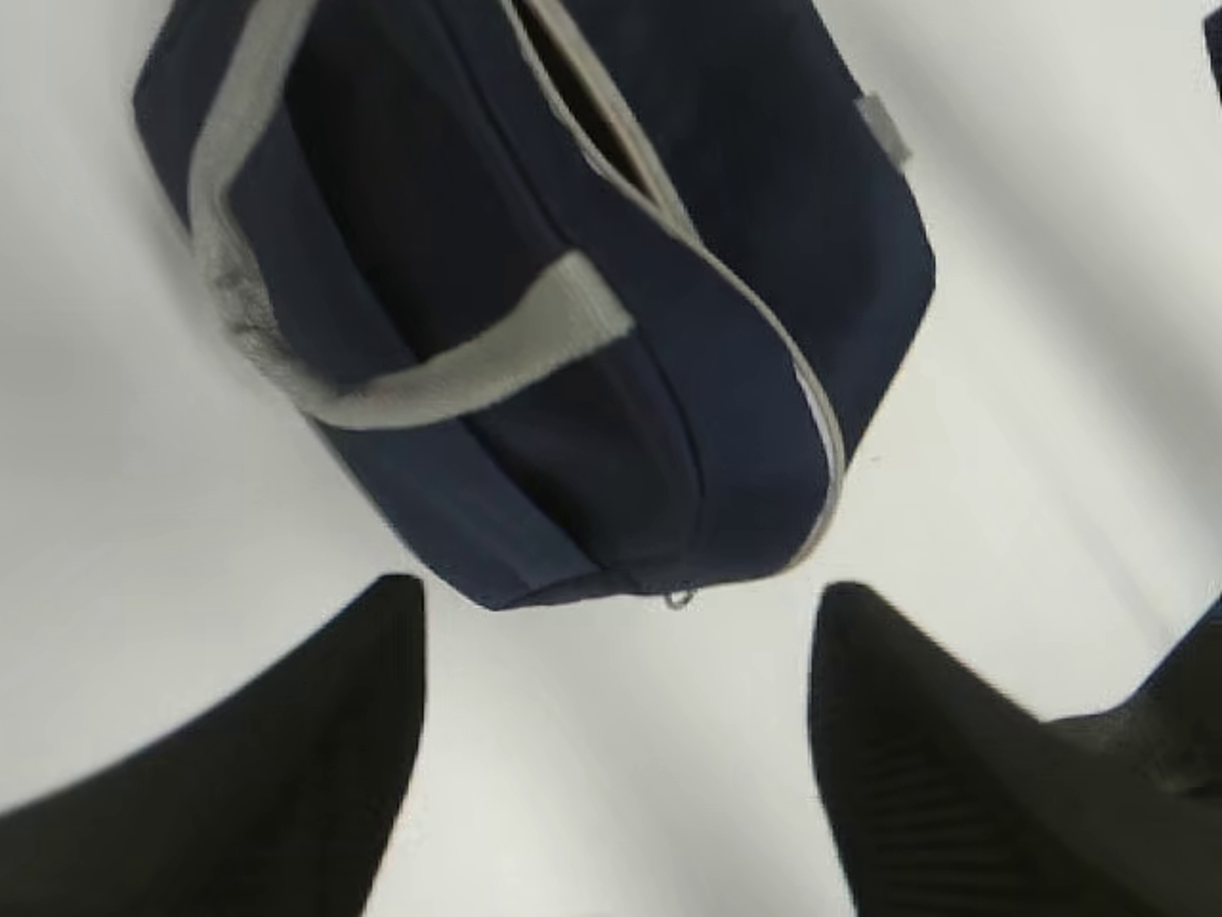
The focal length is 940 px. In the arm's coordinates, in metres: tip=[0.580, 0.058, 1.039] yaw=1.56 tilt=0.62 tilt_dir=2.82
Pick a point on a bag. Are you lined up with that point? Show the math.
Bag: pixel (545, 199)
Going straight down, the gripper lands at: (473, 657)
Offset right in the picture ≈ -0.005 m (measured in the arm's xy plane; from this camera angle, the point appears right of the landing spot)
Offset up in the picture ≈ 0.100 m
Picture right, in the arm's axes = (cos(yaw), sin(yaw)) = (cos(1.56), sin(1.56)) = (0.011, 1.000)
Picture up, in the arm's axes = (-sin(yaw), cos(yaw)) = (-1.000, 0.011)
Move = offset right * picture right + offset up * picture up = -0.005 * (0.011, 1.000) + 0.100 * (-1.000, 0.011) = (-0.100, -0.004) m
Goal = tip + move = (0.580, 0.058) + (-0.100, -0.004) = (0.480, 0.054) m
Distance to move = sqrt((-0.100)^2 + (-0.004)^2) = 0.100 m
Lined up (within 0.02 m)? 0.100 >= 0.02, so no
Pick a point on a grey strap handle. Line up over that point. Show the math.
Grey strap handle: pixel (569, 314)
Going straight down, the gripper lands at: (473, 657)
Offset right in the picture ≈ 0.002 m
Offset up in the picture ≈ 0.077 m
Picture right, in the arm's axes = (cos(yaw), sin(yaw)) = (cos(1.56), sin(1.56)) = (0.011, 1.000)
Picture up, in the arm's axes = (-sin(yaw), cos(yaw)) = (-1.000, 0.011)
Move = offset right * picture right + offset up * picture up = 0.002 * (0.011, 1.000) + 0.077 * (-1.000, 0.011) = (-0.077, 0.003) m
Goal = tip + move = (0.580, 0.058) + (-0.077, 0.003) = (0.503, 0.061) m
Distance to move = sqrt((-0.077)^2 + 0.003^2) = 0.077 m
Lined up to begin with (within 0.02 m)? 0.077 >= 0.02, so no
